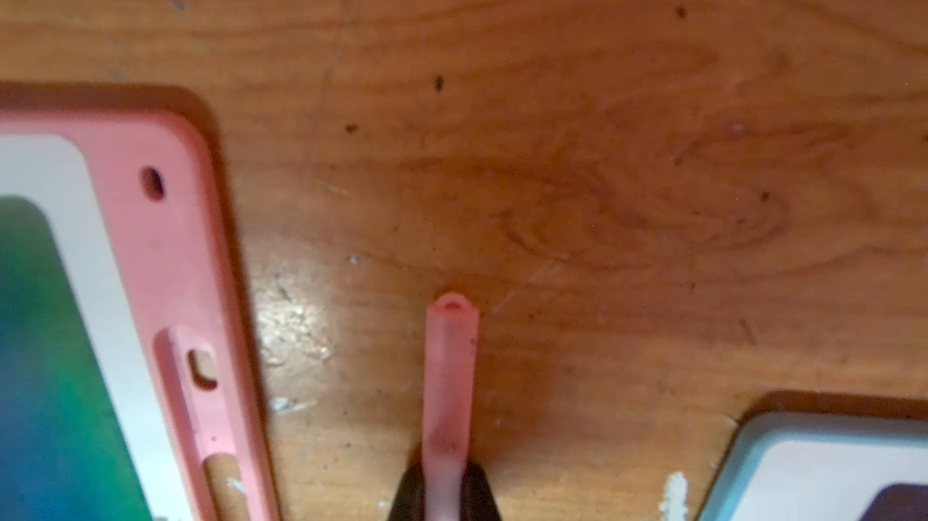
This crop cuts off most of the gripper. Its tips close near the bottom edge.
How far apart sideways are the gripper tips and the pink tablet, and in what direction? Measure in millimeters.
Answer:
Left 77 mm.
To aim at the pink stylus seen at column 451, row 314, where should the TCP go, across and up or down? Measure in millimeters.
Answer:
Right 0 mm / up 43 mm.
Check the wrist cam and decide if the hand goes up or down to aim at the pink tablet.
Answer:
Up.
